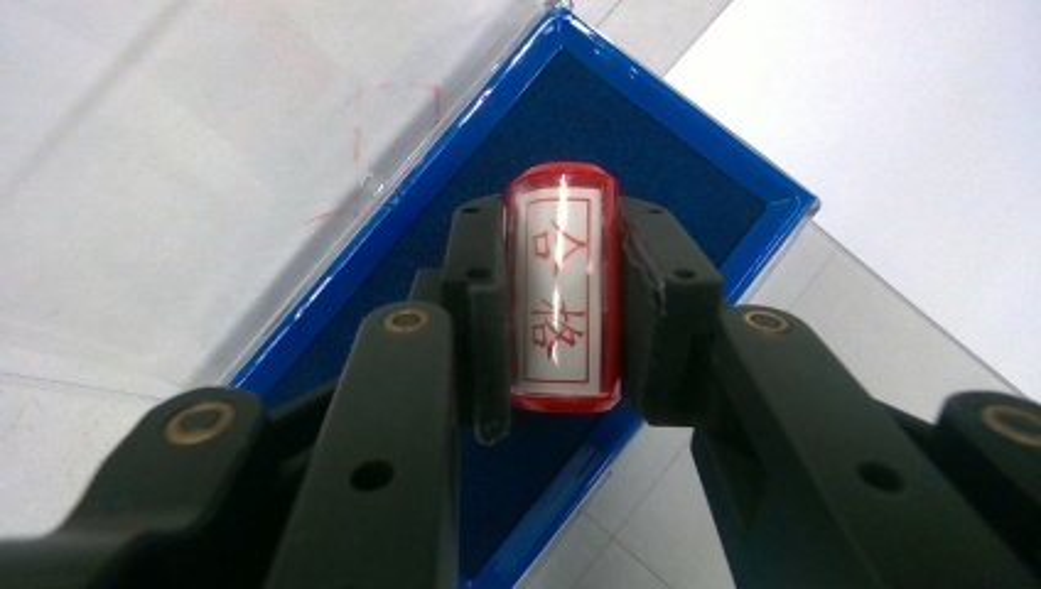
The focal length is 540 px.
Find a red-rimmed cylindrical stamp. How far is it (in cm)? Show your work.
Pixel: (561, 197)
Opposite edges: (560, 162), (568, 410)
Apparent span = √((568 − 560)² + (410 − 162)²) = 248 px
Physical span ≈ 4.8 cm
Distance = focal length × physical span / apparent span = 540 × 4.8 / 248 = 10.5 cm
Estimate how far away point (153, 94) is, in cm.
15.3
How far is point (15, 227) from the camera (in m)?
0.149
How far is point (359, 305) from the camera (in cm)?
13.1
